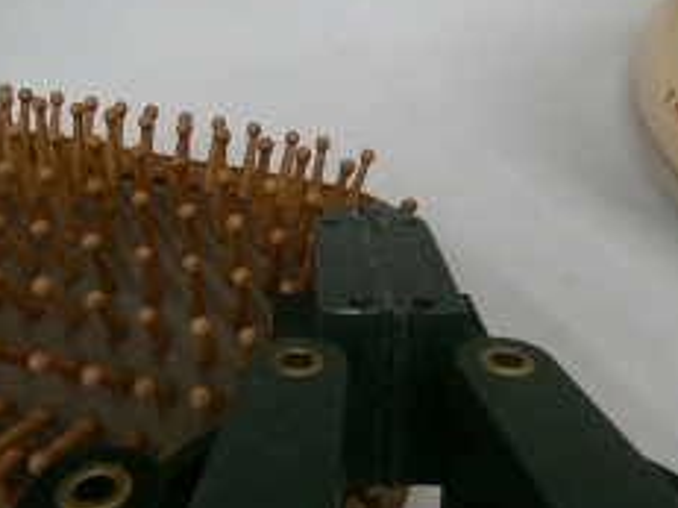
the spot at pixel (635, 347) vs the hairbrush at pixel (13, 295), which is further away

spot at pixel (635, 347)

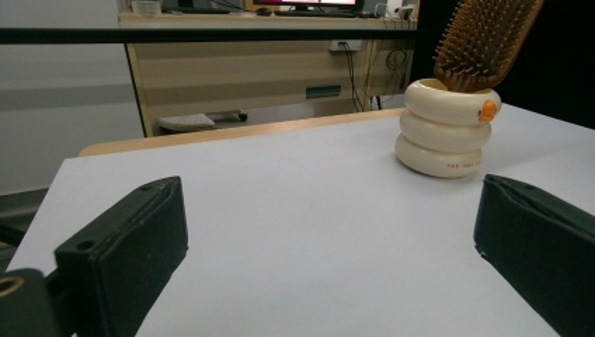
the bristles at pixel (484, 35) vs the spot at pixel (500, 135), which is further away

spot at pixel (500, 135)

